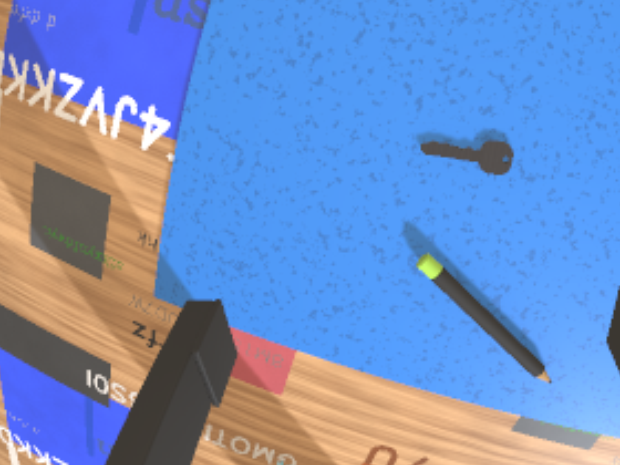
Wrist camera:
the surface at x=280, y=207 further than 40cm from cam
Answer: No.
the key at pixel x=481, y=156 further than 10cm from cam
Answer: Yes.
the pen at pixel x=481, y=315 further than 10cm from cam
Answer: Yes.
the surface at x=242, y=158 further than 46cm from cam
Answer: No.
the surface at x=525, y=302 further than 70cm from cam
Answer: No.
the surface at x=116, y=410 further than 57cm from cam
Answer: No.
